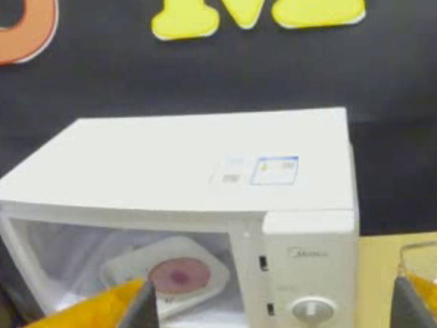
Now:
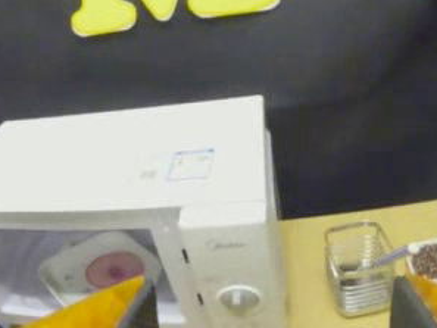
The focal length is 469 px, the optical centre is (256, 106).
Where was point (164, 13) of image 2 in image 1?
[247, 21]
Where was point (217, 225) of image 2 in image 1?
[300, 232]
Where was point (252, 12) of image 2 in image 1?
[337, 24]
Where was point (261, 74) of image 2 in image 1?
[345, 87]
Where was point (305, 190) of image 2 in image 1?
[383, 208]
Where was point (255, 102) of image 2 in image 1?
[339, 114]
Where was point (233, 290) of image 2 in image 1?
[308, 301]
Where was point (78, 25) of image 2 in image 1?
[159, 28]
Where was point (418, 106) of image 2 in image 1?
out of view
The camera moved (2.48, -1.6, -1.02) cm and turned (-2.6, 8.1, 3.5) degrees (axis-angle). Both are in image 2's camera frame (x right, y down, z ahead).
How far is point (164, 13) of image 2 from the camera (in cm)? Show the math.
Same point in image 1: (247, 21)
Lens distortion: too large to triangulate
Estimated depth ~ 77.5 cm
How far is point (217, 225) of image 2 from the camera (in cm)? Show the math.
Same point in image 1: (300, 232)
Lens distortion: too large to triangulate
Estimated depth ~ 39.6 cm
